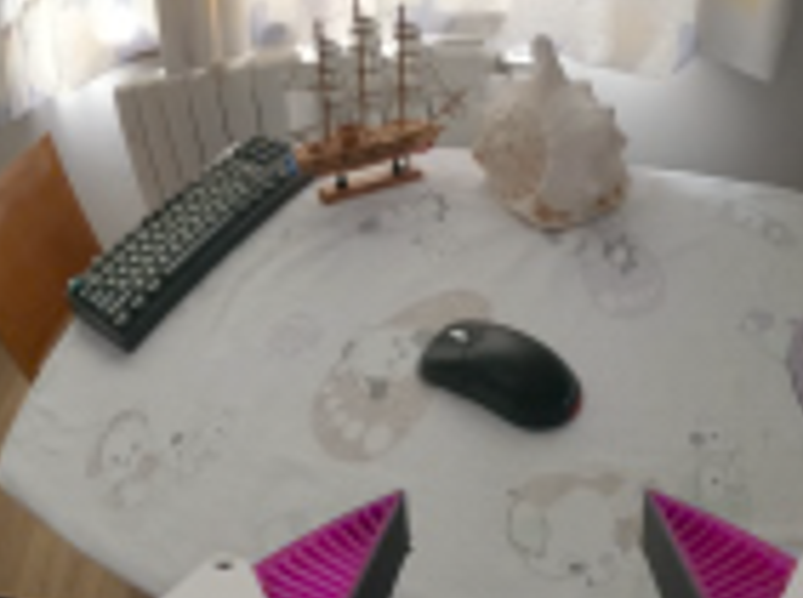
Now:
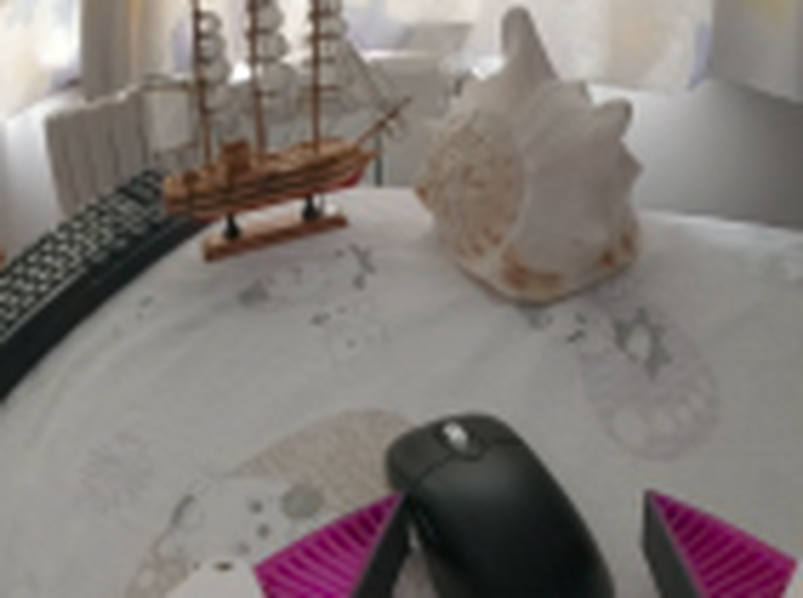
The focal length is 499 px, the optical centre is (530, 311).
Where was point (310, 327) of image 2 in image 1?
[412, 245]
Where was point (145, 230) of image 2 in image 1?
[274, 183]
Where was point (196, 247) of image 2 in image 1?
[313, 194]
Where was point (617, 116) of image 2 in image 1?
[606, 115]
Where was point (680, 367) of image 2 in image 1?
[643, 271]
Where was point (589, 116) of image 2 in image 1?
[590, 113]
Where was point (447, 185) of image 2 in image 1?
[496, 154]
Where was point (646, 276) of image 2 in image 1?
[629, 214]
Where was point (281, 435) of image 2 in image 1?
[407, 305]
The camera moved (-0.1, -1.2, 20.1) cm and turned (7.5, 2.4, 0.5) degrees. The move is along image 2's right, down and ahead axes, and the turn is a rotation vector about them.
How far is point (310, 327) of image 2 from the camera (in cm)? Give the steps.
Same point in image 1: (412, 245)
Lens distortion: too large to triangulate
Estimated depth ≈ 29.8 cm
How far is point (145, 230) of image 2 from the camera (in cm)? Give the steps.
Same point in image 1: (274, 183)
Lens distortion: too large to triangulate
Estimated depth ≈ 31.9 cm
